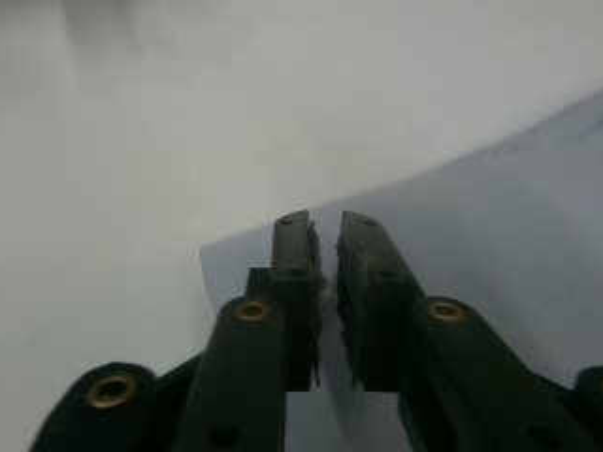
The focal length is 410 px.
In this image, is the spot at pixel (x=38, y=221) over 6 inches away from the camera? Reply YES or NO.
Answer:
YES.
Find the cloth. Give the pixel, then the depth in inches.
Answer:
(x=545, y=217), 6.9 inches
